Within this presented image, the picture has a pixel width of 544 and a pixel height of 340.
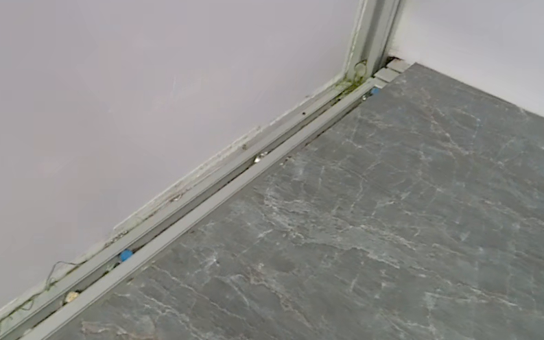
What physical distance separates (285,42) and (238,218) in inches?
7.12

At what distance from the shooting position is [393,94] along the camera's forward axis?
461mm

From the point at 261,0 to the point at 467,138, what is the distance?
205mm

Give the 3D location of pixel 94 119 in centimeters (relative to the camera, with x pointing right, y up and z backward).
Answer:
(-11.0, 2.8, -27.8)

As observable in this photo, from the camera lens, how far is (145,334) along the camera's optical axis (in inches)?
9.10

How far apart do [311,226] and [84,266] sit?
16.1 cm

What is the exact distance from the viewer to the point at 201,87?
0.35m

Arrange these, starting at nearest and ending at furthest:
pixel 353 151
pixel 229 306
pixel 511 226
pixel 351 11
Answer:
pixel 229 306, pixel 511 226, pixel 353 151, pixel 351 11

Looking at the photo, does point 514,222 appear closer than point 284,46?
Yes

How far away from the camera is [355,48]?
53.8cm

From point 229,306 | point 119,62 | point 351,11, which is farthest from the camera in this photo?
point 351,11

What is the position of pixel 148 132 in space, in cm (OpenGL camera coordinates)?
(-8.9, 2.4, -32.5)

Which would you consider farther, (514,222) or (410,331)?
(514,222)

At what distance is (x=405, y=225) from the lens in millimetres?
329

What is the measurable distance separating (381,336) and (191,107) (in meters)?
0.20

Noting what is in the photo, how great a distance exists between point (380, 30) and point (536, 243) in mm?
277

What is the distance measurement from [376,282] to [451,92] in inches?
10.09

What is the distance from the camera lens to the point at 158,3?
0.932ft

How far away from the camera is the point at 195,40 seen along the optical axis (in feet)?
1.07

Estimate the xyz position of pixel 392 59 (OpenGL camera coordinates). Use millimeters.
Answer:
(132, 114, -569)

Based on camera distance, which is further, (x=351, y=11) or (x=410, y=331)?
(x=351, y=11)

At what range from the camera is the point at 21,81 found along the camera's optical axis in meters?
0.23

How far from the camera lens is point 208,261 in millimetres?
275
